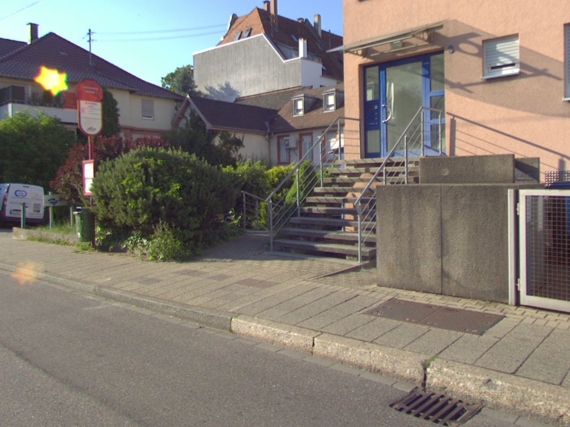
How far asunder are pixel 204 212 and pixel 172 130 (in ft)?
90.4

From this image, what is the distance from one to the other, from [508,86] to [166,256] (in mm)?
6959

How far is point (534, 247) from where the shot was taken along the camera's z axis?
5.18 meters

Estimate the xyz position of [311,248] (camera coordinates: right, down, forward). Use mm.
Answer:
(462, 581, 8648)

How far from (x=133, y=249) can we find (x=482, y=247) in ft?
22.3

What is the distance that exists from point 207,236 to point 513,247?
21.1 ft

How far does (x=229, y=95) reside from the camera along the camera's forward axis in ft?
159

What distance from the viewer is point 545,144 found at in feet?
28.8

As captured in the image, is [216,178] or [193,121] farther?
[193,121]

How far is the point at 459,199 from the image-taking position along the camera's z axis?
562cm

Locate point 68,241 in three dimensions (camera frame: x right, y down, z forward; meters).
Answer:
(-5.09, 0.63, 11.86)

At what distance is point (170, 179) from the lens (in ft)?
31.7

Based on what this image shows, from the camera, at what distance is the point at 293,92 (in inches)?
1681

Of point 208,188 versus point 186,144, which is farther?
point 186,144

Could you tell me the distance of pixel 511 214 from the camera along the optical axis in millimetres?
5308

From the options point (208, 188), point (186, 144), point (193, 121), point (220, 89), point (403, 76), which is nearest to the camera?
point (208, 188)

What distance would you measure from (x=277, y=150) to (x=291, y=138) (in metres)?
2.15

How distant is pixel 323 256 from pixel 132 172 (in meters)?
4.13

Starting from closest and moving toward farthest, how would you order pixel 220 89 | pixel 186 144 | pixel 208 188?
pixel 208 188 < pixel 186 144 < pixel 220 89

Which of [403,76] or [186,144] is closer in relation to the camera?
[403,76]

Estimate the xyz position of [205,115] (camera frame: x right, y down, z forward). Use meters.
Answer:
(-5.40, -6.52, 33.62)

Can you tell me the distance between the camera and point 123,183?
9.63m

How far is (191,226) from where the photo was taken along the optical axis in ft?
30.7
